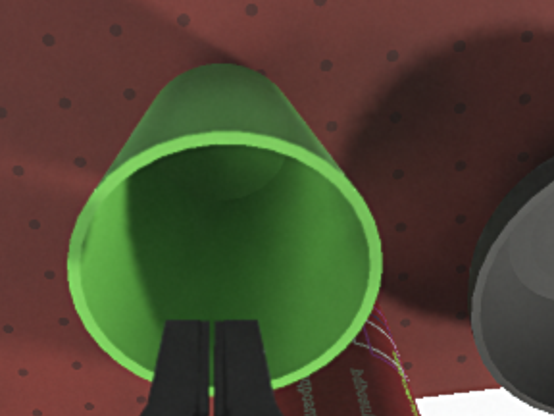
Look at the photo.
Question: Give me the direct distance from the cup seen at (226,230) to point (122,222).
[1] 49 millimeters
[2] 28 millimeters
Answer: 1

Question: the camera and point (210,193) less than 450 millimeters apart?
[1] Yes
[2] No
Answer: 1

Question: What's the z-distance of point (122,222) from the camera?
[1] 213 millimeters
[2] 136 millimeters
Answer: 1

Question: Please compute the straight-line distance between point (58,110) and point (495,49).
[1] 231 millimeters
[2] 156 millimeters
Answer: 2

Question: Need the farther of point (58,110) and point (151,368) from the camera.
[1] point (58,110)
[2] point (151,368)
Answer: 1

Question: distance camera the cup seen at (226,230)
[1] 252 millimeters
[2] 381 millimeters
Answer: 1

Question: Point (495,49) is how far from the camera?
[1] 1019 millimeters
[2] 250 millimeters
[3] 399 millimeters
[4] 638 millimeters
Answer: 2

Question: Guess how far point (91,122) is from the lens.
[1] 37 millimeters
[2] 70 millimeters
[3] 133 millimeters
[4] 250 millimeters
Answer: 4

